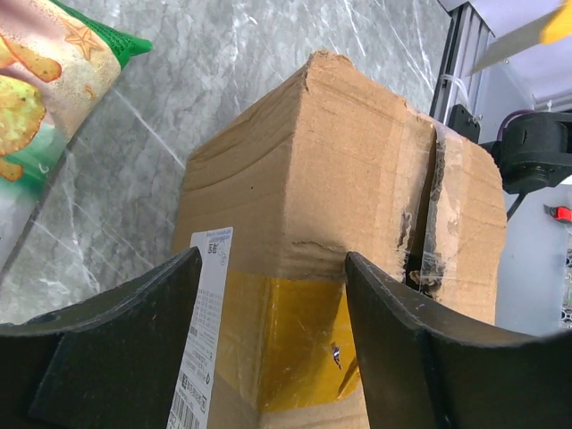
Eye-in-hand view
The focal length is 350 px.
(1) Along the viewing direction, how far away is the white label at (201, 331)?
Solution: about 0.190 meters
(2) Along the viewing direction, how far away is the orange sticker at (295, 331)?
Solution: about 0.132 meters
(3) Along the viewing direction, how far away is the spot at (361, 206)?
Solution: about 0.156 meters
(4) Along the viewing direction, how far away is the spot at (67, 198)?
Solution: about 0.245 meters
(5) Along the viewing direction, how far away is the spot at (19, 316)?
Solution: about 0.226 meters
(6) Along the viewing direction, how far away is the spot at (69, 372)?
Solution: about 0.061 meters
